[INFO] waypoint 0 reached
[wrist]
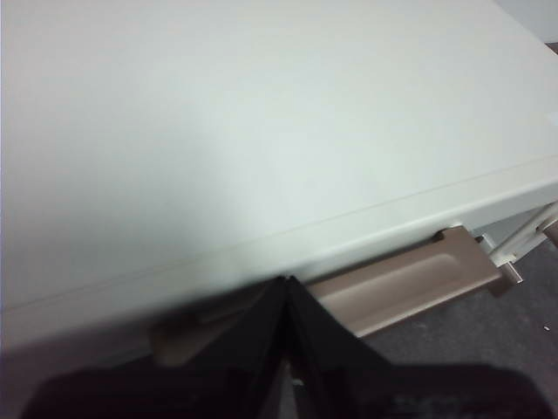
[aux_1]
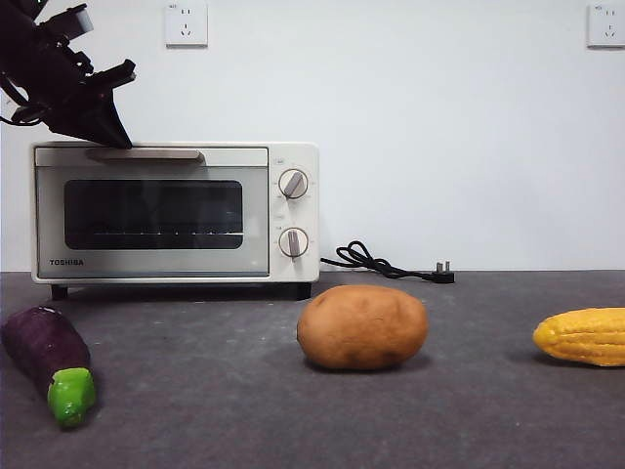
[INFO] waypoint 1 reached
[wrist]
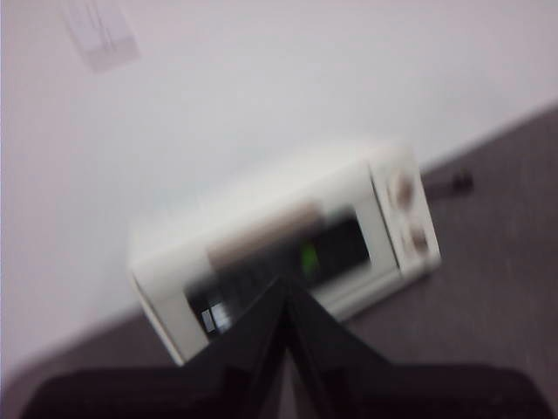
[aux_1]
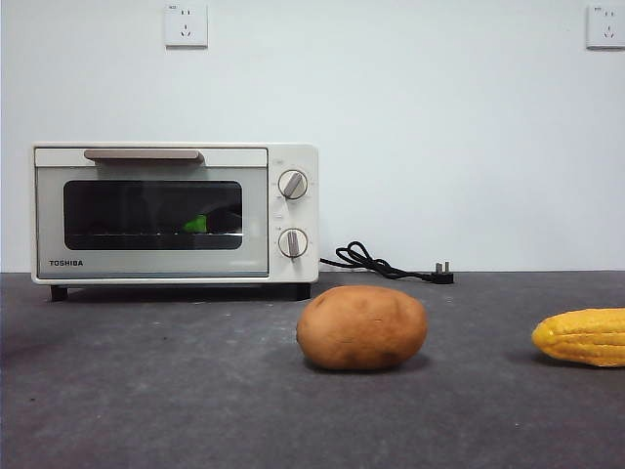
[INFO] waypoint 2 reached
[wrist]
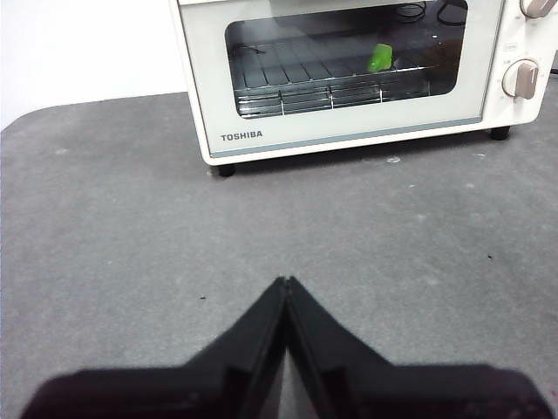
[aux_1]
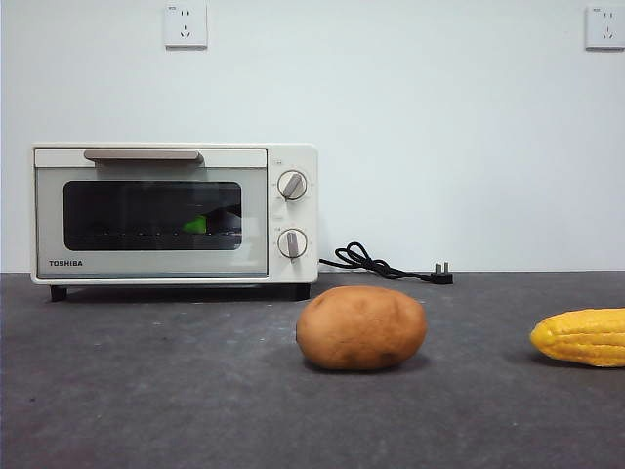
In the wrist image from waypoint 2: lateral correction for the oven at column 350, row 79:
right
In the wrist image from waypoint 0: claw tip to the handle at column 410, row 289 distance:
5.2 cm
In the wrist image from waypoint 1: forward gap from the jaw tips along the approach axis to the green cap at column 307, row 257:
32.4 cm
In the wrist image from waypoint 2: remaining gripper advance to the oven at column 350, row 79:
30.2 cm
